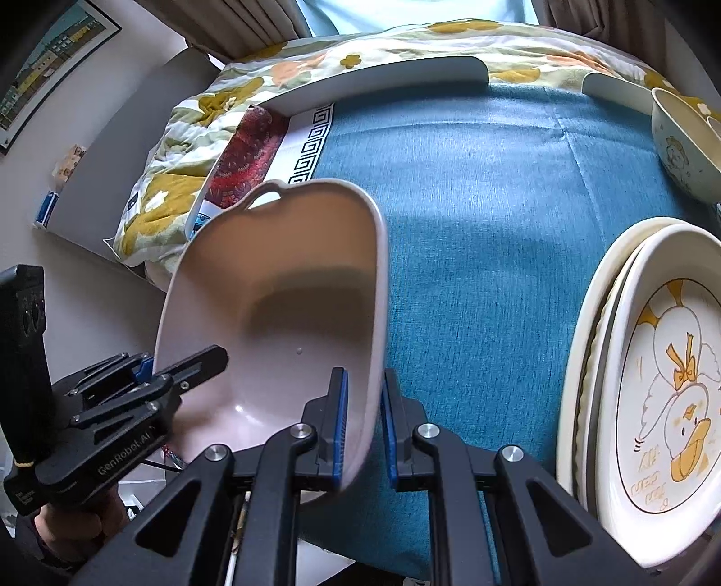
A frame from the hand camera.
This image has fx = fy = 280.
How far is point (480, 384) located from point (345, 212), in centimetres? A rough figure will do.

11 cm or so.

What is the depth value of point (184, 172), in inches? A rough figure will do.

Estimated at 23 in.

